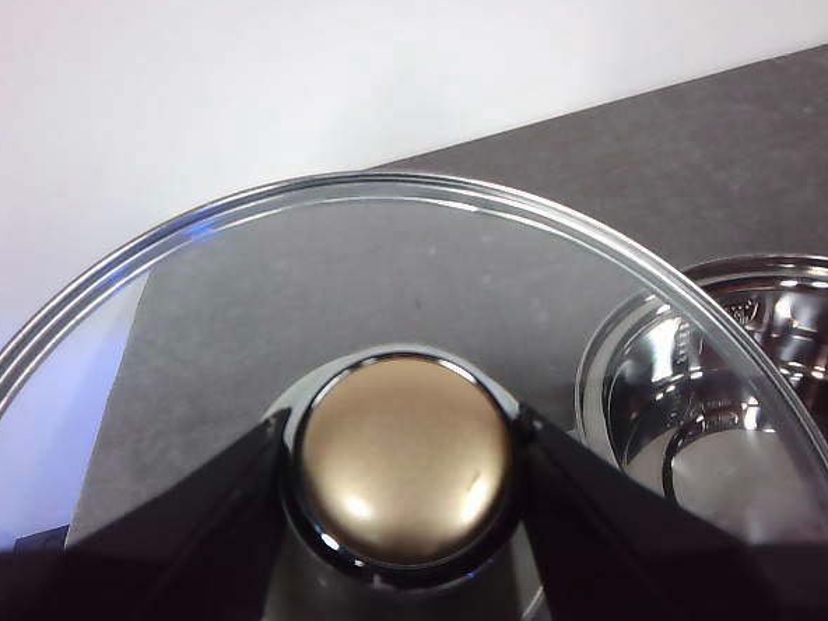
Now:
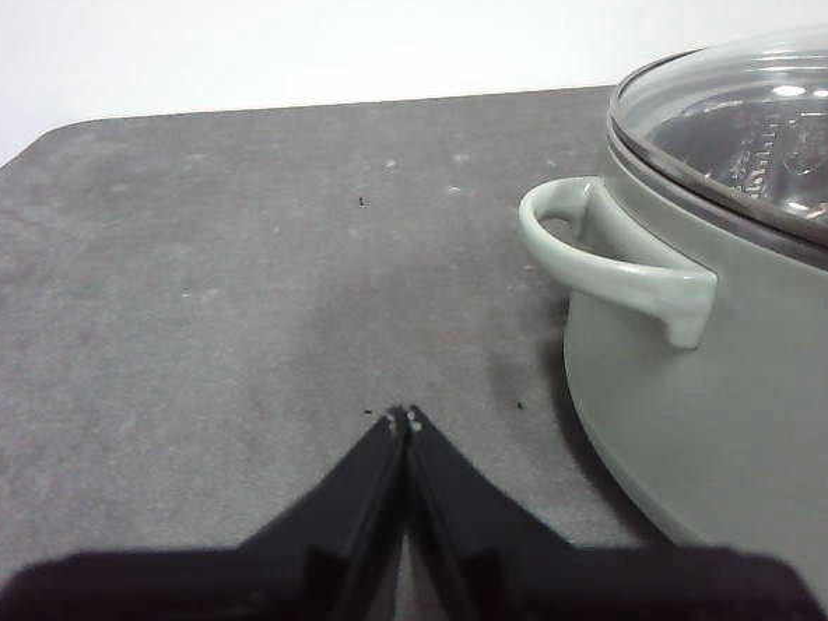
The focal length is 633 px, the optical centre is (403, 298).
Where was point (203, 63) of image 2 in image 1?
[260, 165]
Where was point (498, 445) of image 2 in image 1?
hidden
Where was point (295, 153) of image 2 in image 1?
[354, 247]
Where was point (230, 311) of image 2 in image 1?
hidden
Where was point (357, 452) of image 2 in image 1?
on the gripper
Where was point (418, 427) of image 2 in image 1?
on the gripper
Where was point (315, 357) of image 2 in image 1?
hidden
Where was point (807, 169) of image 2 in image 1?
hidden
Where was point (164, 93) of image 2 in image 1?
hidden
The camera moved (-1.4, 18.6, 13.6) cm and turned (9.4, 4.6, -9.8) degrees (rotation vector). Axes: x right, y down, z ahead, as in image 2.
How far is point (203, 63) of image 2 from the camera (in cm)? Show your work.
Same point in image 1: (260, 165)
Lens distortion: small
With the camera's turn undone = (260, 165) rotated by (-9.4, -4.6, 9.8) degrees = (226, 242)
Shift in y = 242 − 63 = 179 px
Pixels from centre = 242 − 298 = -56 px
Depth = (focal length × move down − pixels from centre × move ahead) ÷ shift = (633 × 18.6 − (-56) × 13.6) ÷ 179 = (11773.8 − (-761.6)) ÷ 179 = 12535.4 ÷ 179 = 70.0 cm
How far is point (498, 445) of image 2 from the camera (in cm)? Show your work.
Same point in image 1: hidden, so can't triangulate
Depth ≈ 28.3 cm
